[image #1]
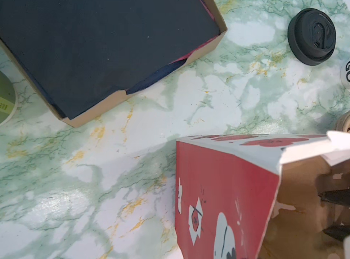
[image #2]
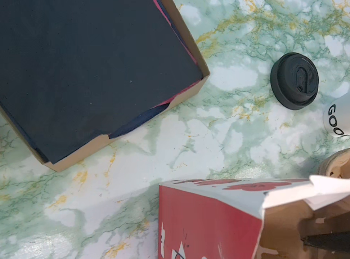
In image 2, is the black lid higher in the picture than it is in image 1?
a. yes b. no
b.
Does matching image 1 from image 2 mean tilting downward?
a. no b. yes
b.
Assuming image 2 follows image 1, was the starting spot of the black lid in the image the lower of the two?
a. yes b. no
b.
